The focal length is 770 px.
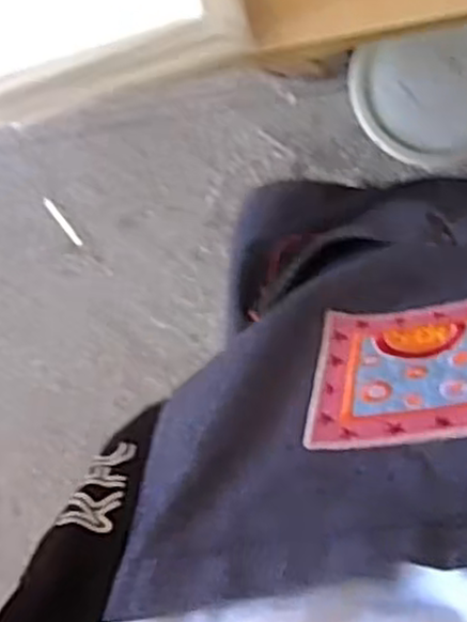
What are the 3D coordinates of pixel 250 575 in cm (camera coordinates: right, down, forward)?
(0.6, 7.4, 24.4)

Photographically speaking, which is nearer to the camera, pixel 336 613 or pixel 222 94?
pixel 336 613

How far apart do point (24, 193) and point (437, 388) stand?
4.370 ft

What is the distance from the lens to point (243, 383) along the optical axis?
31.2 cm

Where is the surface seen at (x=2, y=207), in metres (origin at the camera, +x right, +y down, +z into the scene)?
(-0.447, -0.209, 1.530)

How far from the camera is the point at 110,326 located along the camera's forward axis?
1.541m

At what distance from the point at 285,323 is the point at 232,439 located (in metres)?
0.064

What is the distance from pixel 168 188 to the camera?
146.0cm

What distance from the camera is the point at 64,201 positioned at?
1.495m

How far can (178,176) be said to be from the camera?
56.98 inches

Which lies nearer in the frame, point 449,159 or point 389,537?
point 389,537

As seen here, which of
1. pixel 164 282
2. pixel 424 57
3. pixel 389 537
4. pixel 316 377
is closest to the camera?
pixel 389 537

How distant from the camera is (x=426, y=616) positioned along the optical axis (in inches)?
8.82

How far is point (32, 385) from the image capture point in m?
1.569

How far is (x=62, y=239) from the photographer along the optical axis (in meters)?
1.517

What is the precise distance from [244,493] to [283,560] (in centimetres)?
3.4

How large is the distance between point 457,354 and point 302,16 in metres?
0.336

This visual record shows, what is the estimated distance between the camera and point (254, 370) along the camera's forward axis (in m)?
0.316

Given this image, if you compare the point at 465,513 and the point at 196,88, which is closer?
the point at 465,513

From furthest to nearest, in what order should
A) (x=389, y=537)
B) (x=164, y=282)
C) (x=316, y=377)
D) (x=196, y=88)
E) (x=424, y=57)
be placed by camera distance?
(x=164, y=282) → (x=196, y=88) → (x=424, y=57) → (x=316, y=377) → (x=389, y=537)

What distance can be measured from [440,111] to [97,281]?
2.477ft

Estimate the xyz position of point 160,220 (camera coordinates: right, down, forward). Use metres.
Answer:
(-0.138, -0.178, 1.482)

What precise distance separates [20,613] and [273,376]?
4.52 inches
